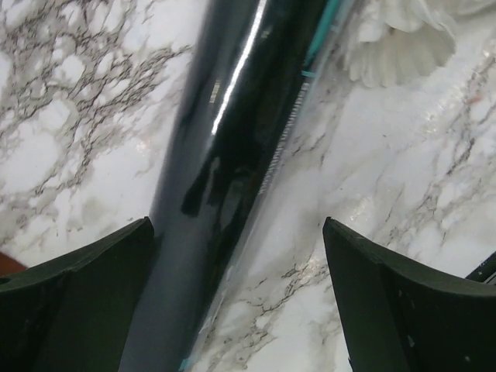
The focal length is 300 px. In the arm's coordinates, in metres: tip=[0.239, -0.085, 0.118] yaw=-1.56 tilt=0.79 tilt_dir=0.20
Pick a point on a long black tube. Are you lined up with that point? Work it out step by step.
Long black tube: at (256, 54)
Going straight down, the gripper lands at: (251, 213)
Offset right in the image ≈ 0.007 m
Offset up in the image ≈ 0.087 m
Image right, in the arm's axes = (cos(yaw), sin(yaw)) = (cos(-1.56), sin(-1.56)) = (0.011, -1.000)
Image up, in the arm's axes = (-sin(yaw), cos(yaw)) = (1.000, 0.011)
Move = offset right · image right + offset up · image up = 0.007 · (0.011, -1.000) + 0.087 · (1.000, 0.011) = (0.087, -0.006) m
New position = tip + move = (0.239, -0.085) + (0.087, -0.006) = (0.326, -0.091) m
Distance to move = √(0.087² + (-0.006)²) = 0.087 m
Lined up (within 0.02 m)? 0.087 ≥ 0.02, so no
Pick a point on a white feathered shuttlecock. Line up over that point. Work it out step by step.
White feathered shuttlecock: at (400, 39)
Going straight down, the gripper lands at: (251, 213)
Offset right in the image ≈ 0.097 m
Offset up in the image ≈ 0.119 m
Image right, in the arm's axes = (cos(yaw), sin(yaw)) = (cos(-1.56), sin(-1.56)) = (0.011, -1.000)
Image up, in the arm's axes = (-sin(yaw), cos(yaw)) = (1.000, 0.011)
Move = offset right · image right + offset up · image up = 0.097 · (0.011, -1.000) + 0.119 · (1.000, 0.011) = (0.120, -0.096) m
New position = tip + move = (0.239, -0.085) + (0.120, -0.096) = (0.359, -0.181) m
Distance to move = √(0.120² + (-0.096)²) = 0.154 m
Lined up to begin with (within 0.02 m)? 0.154 ≥ 0.02, so no
